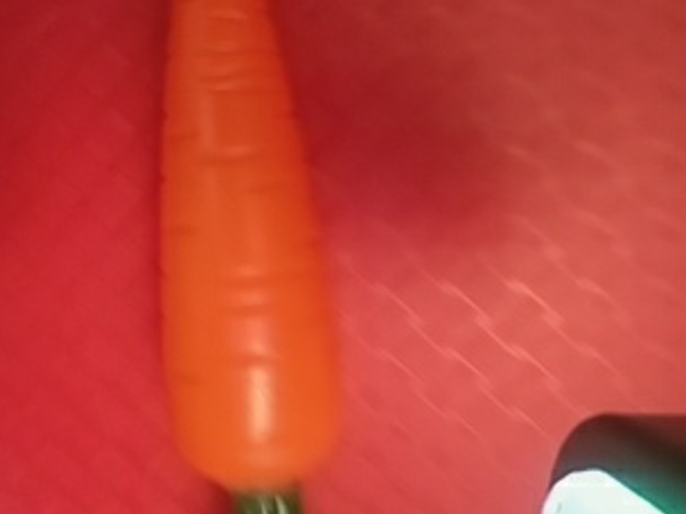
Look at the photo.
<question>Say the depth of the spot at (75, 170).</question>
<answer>About 0.134 m.</answer>
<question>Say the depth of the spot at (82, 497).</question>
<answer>About 0.149 m.</answer>
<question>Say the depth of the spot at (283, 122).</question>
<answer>About 0.120 m.</answer>
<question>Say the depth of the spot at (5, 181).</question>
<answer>About 0.134 m.</answer>
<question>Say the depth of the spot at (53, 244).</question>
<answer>About 0.137 m.</answer>
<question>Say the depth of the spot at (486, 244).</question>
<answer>About 0.141 m.</answer>
